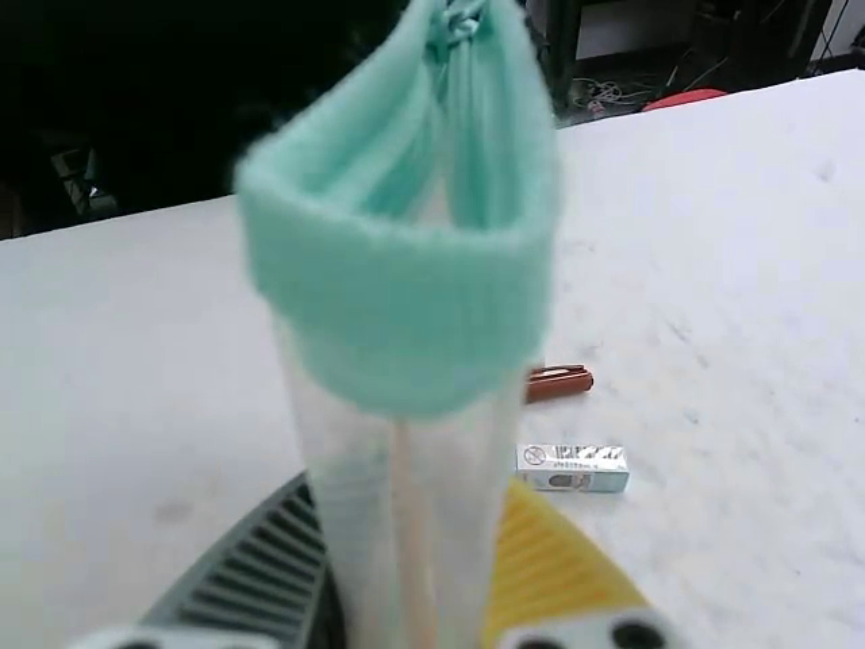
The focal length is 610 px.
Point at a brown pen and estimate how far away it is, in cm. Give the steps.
Position in the image: (557, 383)
Edges: (528, 386), (593, 374)
Size in the image = sqrt((593 - 528)^2 + (386 - 374)^2) = 66 px
Actual size: about 3.6 cm
Depth = focal length * actual size / size in the image = 610 * 3.6 / 66 = 33.3 cm
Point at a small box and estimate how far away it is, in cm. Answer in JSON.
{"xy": [571, 468], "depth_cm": 28.3}
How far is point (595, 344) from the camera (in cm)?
36.2
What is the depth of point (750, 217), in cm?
45.5
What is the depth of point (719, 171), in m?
0.502
